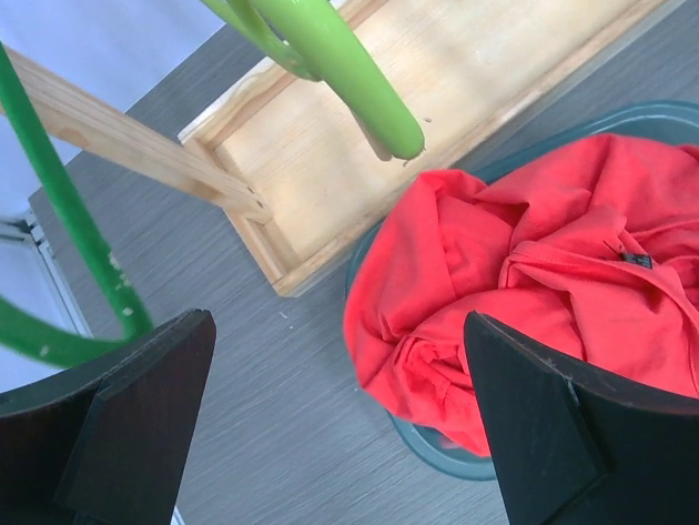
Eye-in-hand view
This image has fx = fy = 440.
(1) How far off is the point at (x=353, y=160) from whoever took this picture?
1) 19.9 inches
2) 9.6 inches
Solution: 1)
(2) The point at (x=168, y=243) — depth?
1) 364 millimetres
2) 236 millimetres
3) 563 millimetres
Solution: 3)
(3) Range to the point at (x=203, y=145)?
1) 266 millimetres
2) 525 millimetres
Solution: 2)
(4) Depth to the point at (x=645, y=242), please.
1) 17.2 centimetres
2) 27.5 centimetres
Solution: 2)
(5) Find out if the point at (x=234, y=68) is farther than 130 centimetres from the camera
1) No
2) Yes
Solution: 1)
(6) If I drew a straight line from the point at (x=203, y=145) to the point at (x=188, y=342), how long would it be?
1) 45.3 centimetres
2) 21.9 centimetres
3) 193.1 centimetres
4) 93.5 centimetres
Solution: 1)
